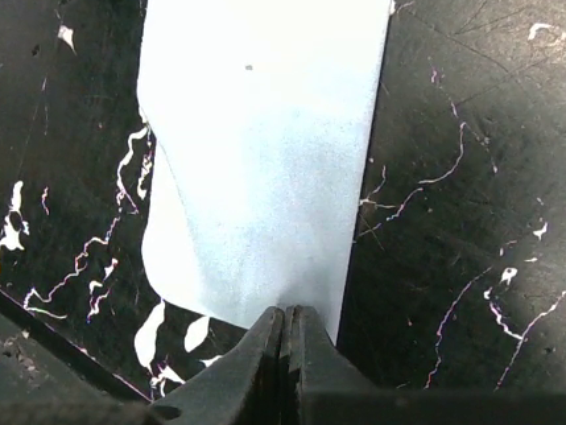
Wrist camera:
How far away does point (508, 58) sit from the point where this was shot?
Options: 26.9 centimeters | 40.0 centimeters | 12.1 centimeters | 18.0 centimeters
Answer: 12.1 centimeters
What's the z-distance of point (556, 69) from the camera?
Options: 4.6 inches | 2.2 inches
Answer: 4.6 inches
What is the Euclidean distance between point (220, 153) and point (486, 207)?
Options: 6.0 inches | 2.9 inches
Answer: 2.9 inches
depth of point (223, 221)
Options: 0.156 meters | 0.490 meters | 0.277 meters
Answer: 0.156 meters
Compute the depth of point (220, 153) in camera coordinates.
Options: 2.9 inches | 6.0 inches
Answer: 6.0 inches
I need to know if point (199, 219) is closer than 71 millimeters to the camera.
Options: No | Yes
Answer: No
